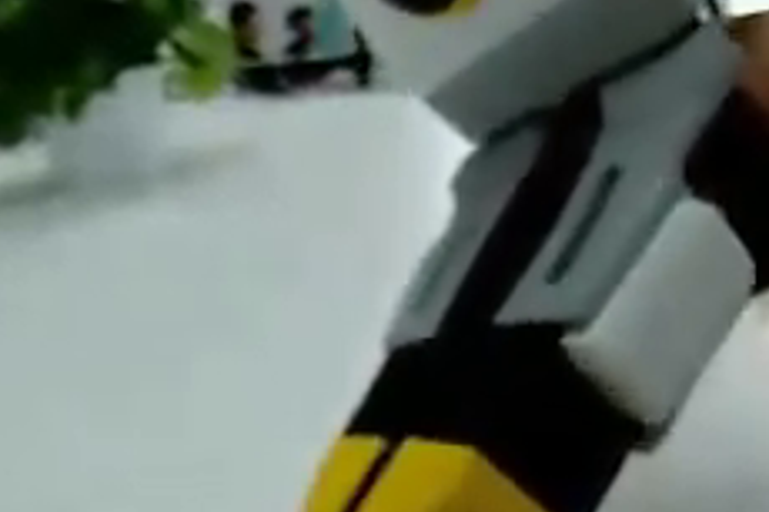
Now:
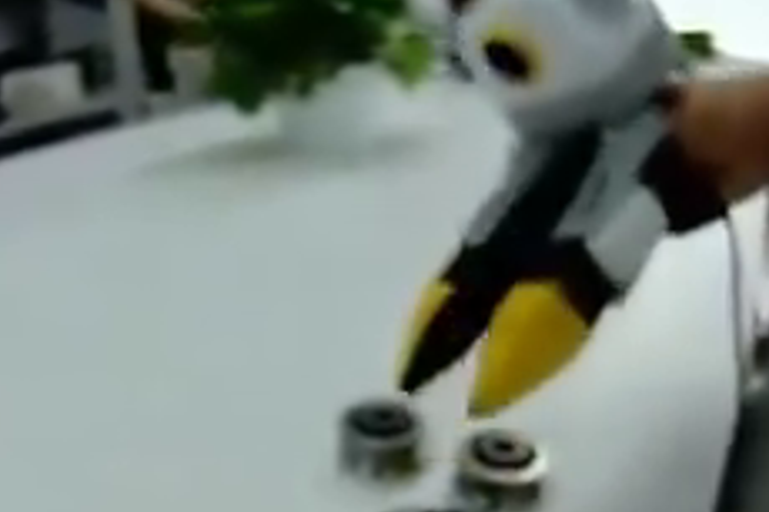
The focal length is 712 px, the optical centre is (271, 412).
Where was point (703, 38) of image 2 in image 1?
hidden
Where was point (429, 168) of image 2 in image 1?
[234, 191]
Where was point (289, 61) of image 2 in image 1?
[54, 73]
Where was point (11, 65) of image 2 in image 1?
out of view
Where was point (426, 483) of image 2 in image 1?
out of view
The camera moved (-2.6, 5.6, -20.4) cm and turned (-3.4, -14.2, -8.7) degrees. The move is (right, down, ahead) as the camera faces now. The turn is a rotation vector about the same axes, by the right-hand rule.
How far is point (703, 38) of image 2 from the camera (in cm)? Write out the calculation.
Same point in image 1: hidden, so can't triangulate
Depth ≈ 299.1 cm
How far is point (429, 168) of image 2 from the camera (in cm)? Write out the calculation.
Same point in image 1: (234, 191)
Lens distortion: too large to triangulate
Depth ≈ 86.1 cm
